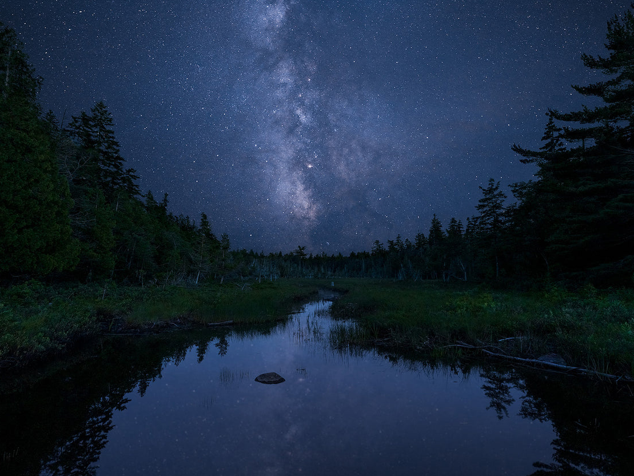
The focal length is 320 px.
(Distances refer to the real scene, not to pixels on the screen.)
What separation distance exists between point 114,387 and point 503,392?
39.4 feet

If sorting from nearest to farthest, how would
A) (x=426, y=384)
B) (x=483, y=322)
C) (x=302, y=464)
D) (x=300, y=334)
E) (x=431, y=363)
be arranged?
(x=302, y=464), (x=426, y=384), (x=431, y=363), (x=483, y=322), (x=300, y=334)

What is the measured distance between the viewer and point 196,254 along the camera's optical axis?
47.2m

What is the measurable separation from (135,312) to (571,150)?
34371mm

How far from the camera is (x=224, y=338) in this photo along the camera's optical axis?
17.3 m

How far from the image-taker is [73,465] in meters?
5.62

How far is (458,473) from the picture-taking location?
18.4ft

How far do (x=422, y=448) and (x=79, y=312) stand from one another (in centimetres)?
1840

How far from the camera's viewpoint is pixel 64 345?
13.4 m

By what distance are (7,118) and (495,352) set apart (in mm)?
29148

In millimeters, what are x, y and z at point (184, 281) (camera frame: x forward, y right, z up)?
(41612, -17832, -5890)

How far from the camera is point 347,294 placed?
3825cm

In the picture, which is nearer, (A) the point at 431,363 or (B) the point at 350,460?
(B) the point at 350,460

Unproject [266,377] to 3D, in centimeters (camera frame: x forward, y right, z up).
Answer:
(1080, -179, -488)

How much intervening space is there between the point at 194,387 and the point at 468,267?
77576 millimetres

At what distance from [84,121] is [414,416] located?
52931 mm

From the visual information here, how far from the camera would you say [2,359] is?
10575mm

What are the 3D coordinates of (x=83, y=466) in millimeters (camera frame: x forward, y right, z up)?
(5637, -4370, -4263)

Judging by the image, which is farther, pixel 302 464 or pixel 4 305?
pixel 4 305

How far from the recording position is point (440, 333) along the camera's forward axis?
14.6 m

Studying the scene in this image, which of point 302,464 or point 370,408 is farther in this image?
point 370,408

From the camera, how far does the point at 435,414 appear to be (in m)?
8.15

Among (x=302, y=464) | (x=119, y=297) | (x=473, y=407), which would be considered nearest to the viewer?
(x=302, y=464)
